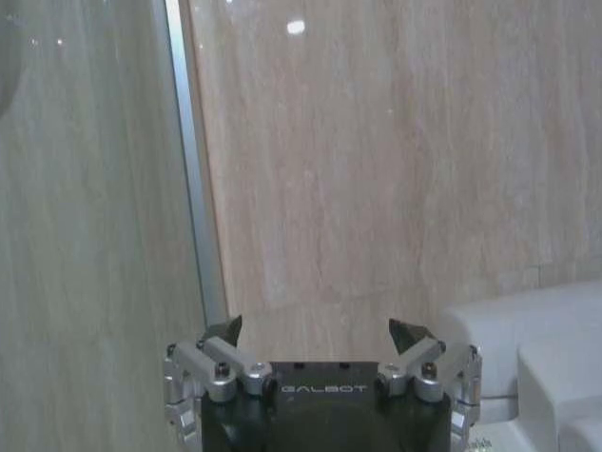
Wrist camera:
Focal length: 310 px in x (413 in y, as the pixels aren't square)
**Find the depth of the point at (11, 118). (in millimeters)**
557 mm.

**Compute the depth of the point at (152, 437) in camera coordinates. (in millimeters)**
568 mm.

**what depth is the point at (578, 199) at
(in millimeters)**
502 mm.

